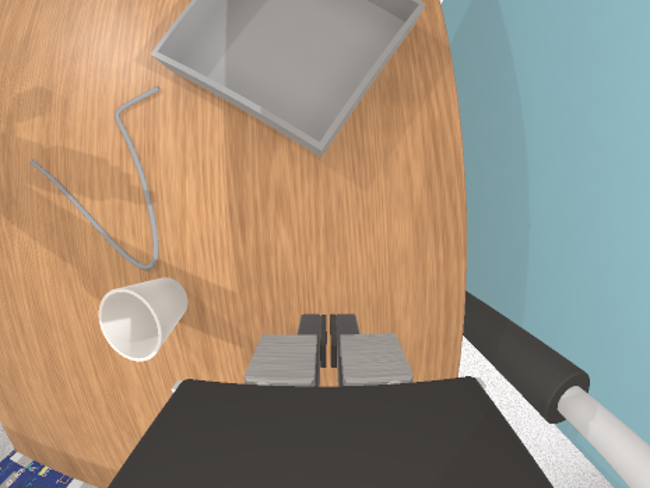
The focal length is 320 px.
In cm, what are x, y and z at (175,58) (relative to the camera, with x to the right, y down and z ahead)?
(-15.5, -19.2, 26.6)

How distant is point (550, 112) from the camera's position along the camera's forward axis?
0.51 m

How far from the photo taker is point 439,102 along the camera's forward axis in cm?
28.7

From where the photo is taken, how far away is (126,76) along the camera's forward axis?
276 millimetres

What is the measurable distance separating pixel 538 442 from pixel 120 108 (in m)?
2.34

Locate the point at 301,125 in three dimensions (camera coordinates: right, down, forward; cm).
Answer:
(-2.2, -11.2, 28.6)

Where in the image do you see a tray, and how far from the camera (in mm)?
[291, 45], 274 mm

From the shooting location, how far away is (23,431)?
350 millimetres

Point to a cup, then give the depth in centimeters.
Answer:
[137,320], 27.6 centimeters

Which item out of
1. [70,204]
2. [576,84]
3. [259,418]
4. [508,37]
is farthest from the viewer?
[508,37]

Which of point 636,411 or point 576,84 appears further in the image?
point 576,84

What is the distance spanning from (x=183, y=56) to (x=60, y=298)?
13.19 inches

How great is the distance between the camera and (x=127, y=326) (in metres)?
0.26

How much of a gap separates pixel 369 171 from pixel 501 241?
66.5 centimetres

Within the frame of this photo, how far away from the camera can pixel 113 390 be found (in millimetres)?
329

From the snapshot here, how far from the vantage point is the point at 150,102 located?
0.925 feet

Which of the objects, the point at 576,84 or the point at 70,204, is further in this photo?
the point at 576,84

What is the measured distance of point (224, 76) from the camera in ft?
0.91

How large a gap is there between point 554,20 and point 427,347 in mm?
665
